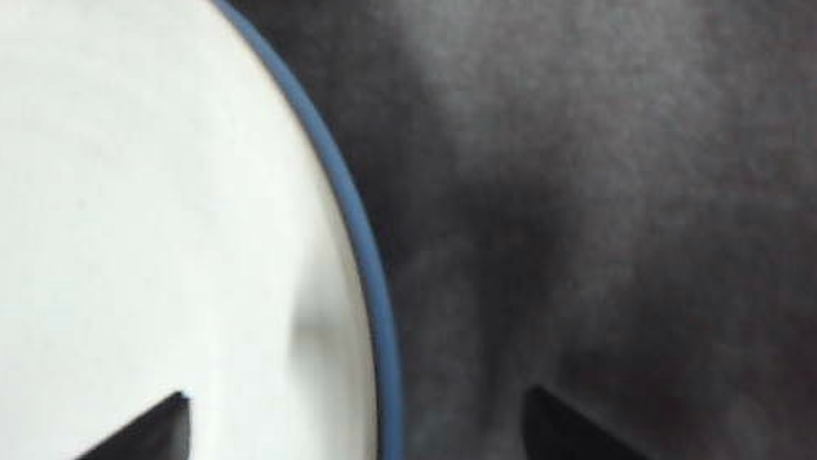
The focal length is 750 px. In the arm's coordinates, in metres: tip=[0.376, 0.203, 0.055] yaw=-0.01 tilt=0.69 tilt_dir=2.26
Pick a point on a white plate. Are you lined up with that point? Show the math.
White plate: at (77, 216)
Spot straight below the gripper: (359, 415)
Gap right in the image ≈ -0.073 m
Gap up in the image ≈ 0.038 m
Image right, in the arm's axes = (cos(yaw), sin(yaw)) = (cos(-0.01), sin(-0.01)) = (1.000, -0.010)
Image up, in the arm's axes = (-sin(yaw), cos(yaw)) = (0.010, 1.000)
Move = gap right × image right + gap up × image up = -0.073 × (1.000, -0.010) + 0.038 × (0.010, 1.000) = (-0.073, 0.039) m
Goal = tip + move = (0.376, 0.203) + (-0.073, 0.039) = (0.303, 0.242) m
Distance to move = √((-0.073)² + 0.039²) = 0.083 m
Lined up (within 0.02 m)? 0.083 ≥ 0.02, so no
